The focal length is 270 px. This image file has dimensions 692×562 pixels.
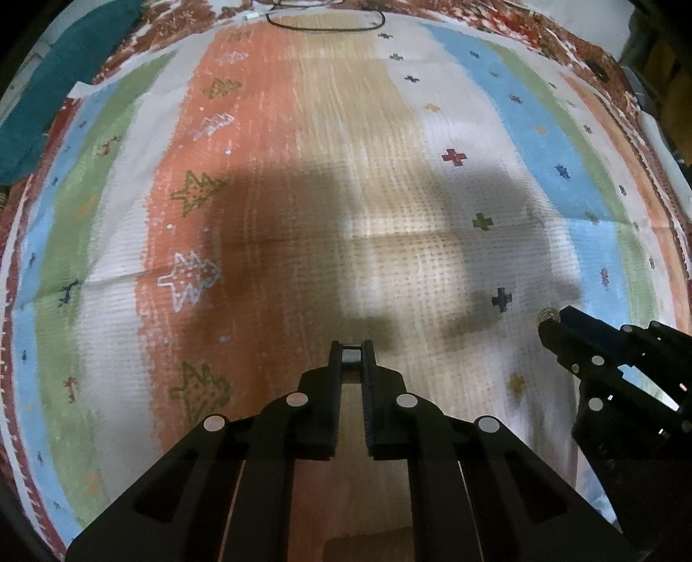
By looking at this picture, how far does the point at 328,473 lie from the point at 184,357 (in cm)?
10.3

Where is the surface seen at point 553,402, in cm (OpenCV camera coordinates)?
(14.5, 8.4, 13.5)

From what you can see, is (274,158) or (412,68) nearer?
(274,158)

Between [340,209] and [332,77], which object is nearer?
[340,209]

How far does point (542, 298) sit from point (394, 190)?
13.0 cm

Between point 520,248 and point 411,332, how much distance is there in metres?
0.104

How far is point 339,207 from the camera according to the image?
15.9 cm

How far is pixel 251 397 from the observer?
12.5cm

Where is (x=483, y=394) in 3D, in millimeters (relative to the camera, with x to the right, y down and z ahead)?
(80, 66, 137)

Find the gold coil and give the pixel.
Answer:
[547, 314]

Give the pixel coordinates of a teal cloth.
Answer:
[52,73]

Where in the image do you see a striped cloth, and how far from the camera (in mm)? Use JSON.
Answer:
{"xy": [242, 129], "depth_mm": 171}

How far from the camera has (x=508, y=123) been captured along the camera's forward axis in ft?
0.660

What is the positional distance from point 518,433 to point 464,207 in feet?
0.525

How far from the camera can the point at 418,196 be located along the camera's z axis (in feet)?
0.544

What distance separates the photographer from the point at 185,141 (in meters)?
0.165

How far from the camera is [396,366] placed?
138 millimetres

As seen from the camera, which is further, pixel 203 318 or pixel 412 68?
pixel 412 68

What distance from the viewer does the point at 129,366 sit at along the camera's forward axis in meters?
0.119

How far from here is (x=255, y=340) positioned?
0.441 feet
